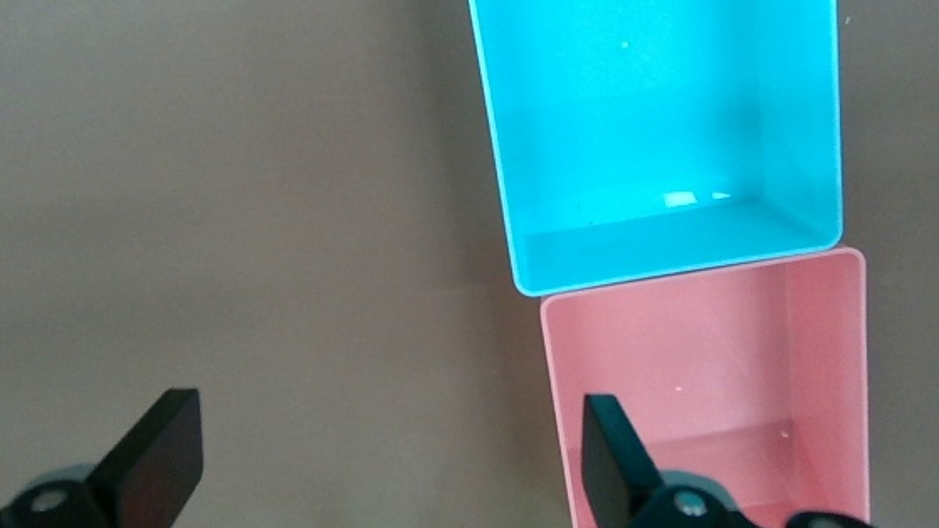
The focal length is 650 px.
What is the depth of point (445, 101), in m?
0.545
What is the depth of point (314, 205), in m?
0.569
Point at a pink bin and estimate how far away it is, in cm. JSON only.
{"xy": [733, 365], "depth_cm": 60.0}
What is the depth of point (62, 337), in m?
0.605
